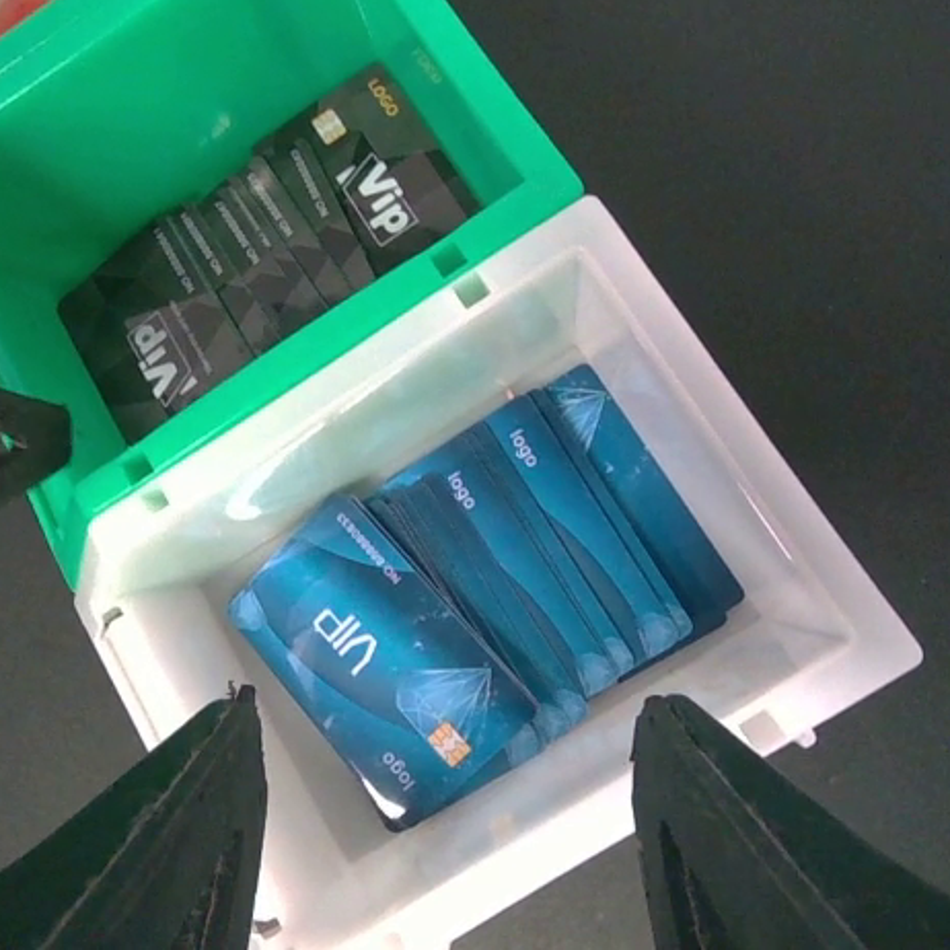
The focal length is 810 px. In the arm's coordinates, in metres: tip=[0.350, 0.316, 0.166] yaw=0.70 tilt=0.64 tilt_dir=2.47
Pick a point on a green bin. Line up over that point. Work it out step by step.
Green bin: at (134, 91)
Where the gripper would land: (517, 660)
Gap right in the picture ~ -0.108 m
Gap up in the picture ~ 0.167 m
Picture right, in the arm's axes = (cos(yaw), sin(yaw)) = (cos(0.70), sin(0.70)) = (0.765, 0.644)
Picture up, in the arm's axes = (-sin(yaw), cos(yaw)) = (-0.644, 0.765)
Move = gap right * picture right + gap up * picture up = -0.108 * (0.765, 0.644) + 0.167 * (-0.644, 0.765) = (-0.190, 0.058) m
New position = tip + move = (0.350, 0.316) + (-0.190, 0.058) = (0.160, 0.374) m
Length of the move = sqrt((-0.190)**2 + 0.058**2) = 0.199 m
Lined up to begin with (within 0.02 m)? 0.199 >= 0.02, so no
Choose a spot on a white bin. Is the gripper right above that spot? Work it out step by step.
White bin: at (568, 297)
Where the gripper would land: (517, 660)
Gap right in the picture ~ 0.017 m
Gap up in the picture ~ 0.090 m
Picture right, in the arm's axes = (cos(yaw), sin(yaw)) = (cos(0.70), sin(0.70)) = (0.765, 0.644)
Picture up, in the arm's axes = (-sin(yaw), cos(yaw)) = (-0.644, 0.765)
Move = gap right * picture right + gap up * picture up = 0.017 * (0.765, 0.644) + 0.090 * (-0.644, 0.765) = (-0.045, 0.080) m
New position = tip + move = (0.350, 0.316) + (-0.045, 0.080) = (0.305, 0.396) m
Length of the move = sqrt((-0.045)**2 + 0.080**2) = 0.092 m
Lined up (within 0.02 m)? 0.092 >= 0.02, so no
